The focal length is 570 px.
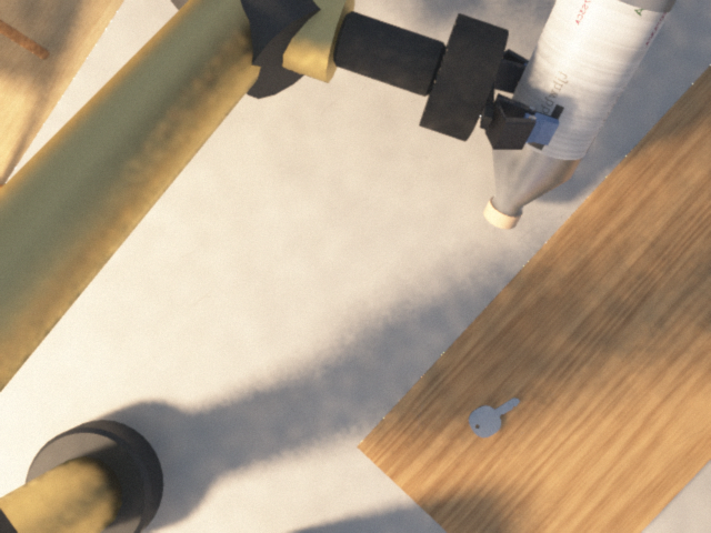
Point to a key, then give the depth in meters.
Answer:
[489, 418], 0.513 meters

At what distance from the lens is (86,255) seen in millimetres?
316

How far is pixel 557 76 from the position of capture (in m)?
0.385

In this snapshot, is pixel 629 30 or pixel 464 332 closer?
pixel 629 30

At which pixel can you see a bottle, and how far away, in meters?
(572, 92), 0.385 meters

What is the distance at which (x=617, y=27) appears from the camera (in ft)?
1.165

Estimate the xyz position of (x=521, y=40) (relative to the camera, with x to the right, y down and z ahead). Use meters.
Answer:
(0.152, -0.207, 0.522)

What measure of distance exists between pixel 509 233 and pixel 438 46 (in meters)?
0.186

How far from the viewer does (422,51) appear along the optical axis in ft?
1.345

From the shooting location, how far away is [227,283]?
0.537m

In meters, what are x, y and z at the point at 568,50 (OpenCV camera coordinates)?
(0.140, -0.142, 0.375)

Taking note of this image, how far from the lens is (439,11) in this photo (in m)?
0.528

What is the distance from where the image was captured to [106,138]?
0.324m

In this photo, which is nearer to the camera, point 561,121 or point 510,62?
point 561,121

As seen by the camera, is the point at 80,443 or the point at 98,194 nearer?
the point at 98,194

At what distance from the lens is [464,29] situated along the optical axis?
1.288ft

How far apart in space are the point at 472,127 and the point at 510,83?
0.079 m

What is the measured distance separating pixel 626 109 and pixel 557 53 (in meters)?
0.173

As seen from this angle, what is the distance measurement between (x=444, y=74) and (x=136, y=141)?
0.206 meters
